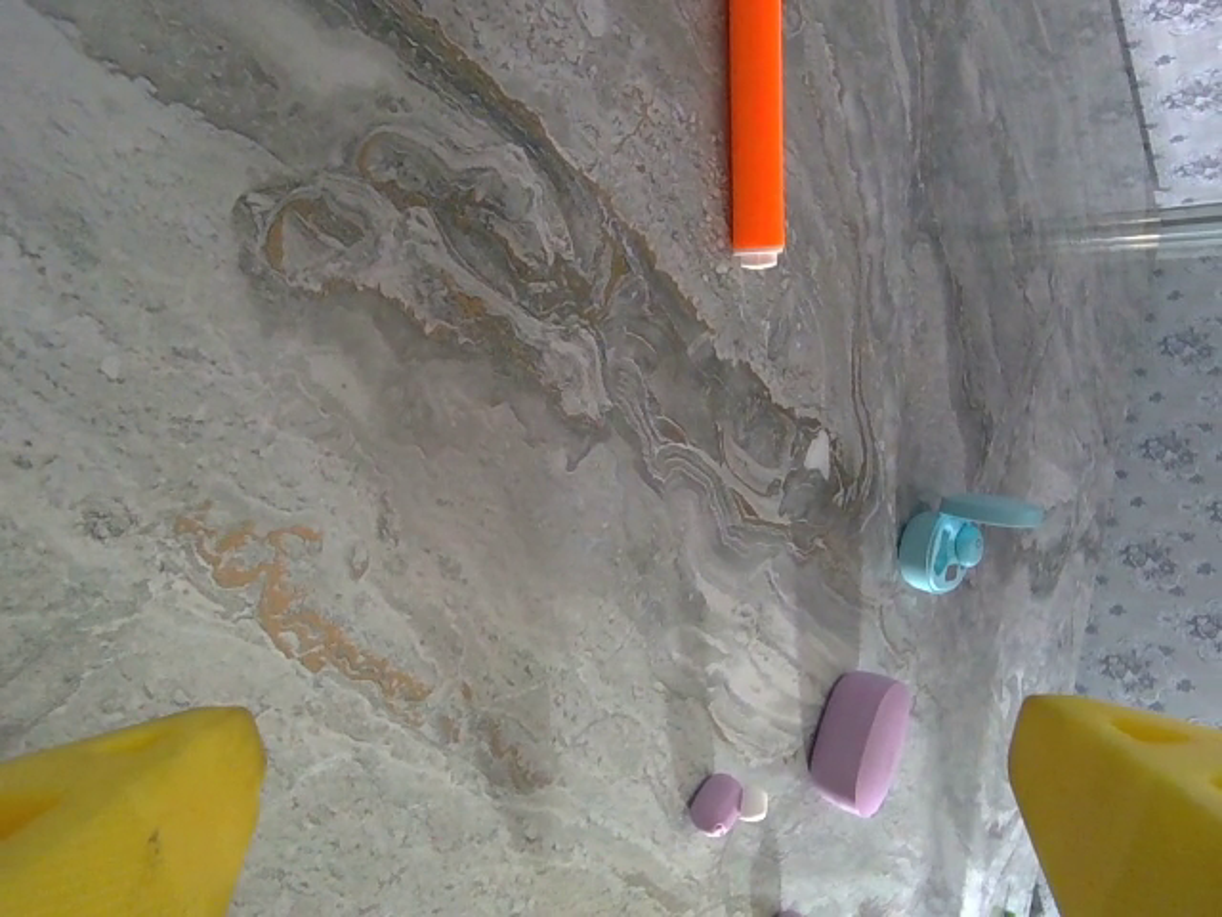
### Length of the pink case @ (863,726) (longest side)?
0.057 meters.

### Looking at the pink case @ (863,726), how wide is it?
0.036 meters.

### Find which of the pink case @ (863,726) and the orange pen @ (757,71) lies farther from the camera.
The pink case.

